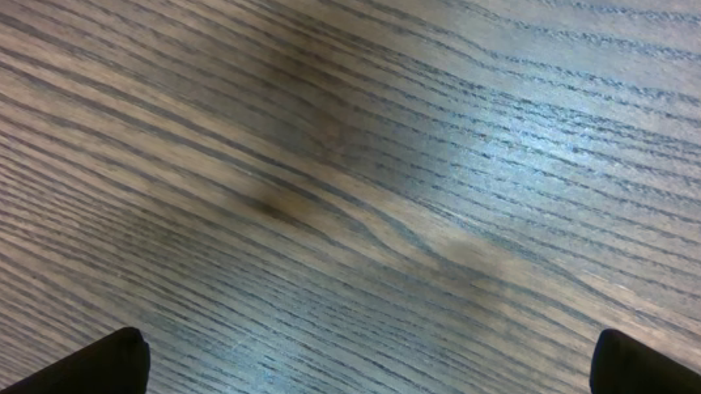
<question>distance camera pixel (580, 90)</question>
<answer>Pixel (580, 90) sits about 12.6 cm away.</answer>
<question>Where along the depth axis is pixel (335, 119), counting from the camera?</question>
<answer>It's about 13.4 cm away.</answer>
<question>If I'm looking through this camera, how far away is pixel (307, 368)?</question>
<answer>I'd estimate 14.7 cm.</answer>
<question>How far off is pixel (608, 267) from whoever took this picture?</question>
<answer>Looks like 13.3 cm.</answer>
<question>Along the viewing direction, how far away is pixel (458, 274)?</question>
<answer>Approximately 13.8 cm.</answer>
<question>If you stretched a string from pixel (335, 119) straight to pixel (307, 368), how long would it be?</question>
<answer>Around 8.5 cm.</answer>
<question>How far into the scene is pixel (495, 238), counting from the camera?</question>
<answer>Approximately 13.5 cm.</answer>
